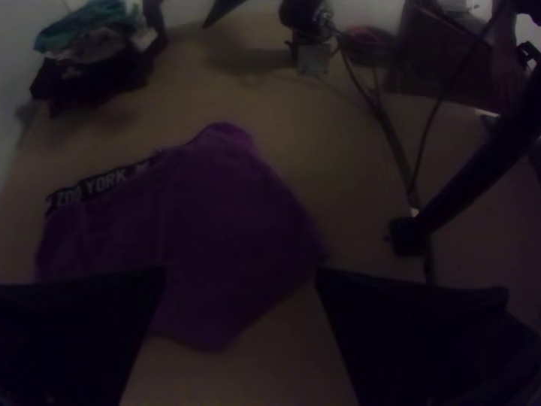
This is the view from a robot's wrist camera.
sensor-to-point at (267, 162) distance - 33.1 cm
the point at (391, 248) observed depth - 27.6 cm
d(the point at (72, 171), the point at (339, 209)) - 42.5 cm
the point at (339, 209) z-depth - 29.9 cm
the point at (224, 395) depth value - 21.0 cm
